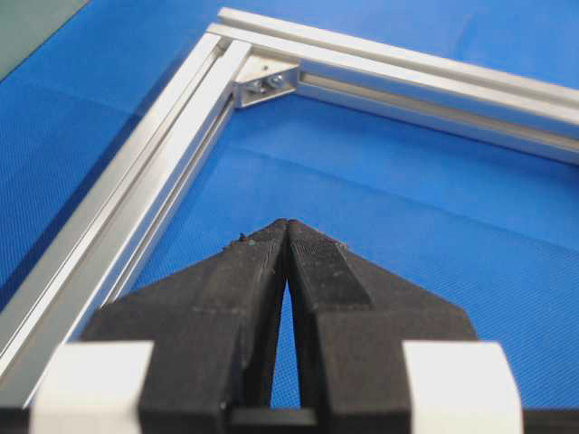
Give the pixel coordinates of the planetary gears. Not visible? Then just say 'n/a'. n/a
What's the depth to the spot at pixel (101, 43)? 37.3cm
depth of the silver corner bracket
Not visible? Then just say 'n/a'. 33.2cm
In the actual world, the spot at pixel (21, 117) is how far from the spot at pixel (156, 184)? 11.5cm
